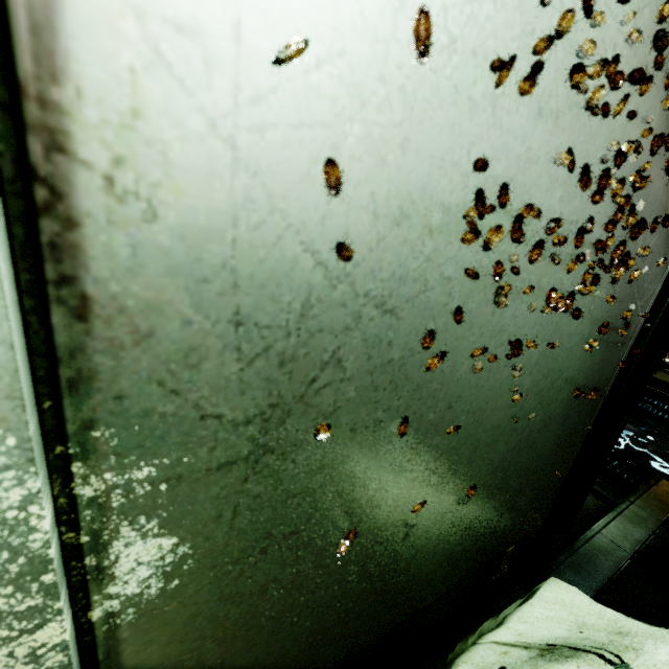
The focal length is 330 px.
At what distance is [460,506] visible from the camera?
946mm

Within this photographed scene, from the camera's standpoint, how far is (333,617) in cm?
80

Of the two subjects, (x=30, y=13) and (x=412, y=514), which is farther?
(x=412, y=514)

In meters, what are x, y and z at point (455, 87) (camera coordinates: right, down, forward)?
(0.16, -0.32, 0.43)

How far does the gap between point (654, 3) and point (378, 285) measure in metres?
0.70

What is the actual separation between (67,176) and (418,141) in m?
0.38

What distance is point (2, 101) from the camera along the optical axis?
24cm

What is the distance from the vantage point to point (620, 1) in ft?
1.23

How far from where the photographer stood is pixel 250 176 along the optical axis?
0.35 m

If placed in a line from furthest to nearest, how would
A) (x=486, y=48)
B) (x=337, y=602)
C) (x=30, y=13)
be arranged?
(x=337, y=602) → (x=486, y=48) → (x=30, y=13)

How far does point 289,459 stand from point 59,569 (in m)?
0.29

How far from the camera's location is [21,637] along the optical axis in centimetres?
37

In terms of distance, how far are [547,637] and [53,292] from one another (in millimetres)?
990

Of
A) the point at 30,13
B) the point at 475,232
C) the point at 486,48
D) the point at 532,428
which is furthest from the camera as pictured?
the point at 532,428

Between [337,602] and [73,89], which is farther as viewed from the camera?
[337,602]

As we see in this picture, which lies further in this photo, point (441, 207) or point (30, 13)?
point (441, 207)

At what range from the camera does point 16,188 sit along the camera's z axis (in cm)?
26

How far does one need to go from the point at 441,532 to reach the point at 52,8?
1.18 meters

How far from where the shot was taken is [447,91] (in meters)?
0.43

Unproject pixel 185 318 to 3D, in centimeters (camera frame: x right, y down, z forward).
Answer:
(-16, -2, 37)

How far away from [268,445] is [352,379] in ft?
0.53

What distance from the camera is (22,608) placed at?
36 centimetres

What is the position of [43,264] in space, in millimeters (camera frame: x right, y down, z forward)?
(-251, -60, 288)
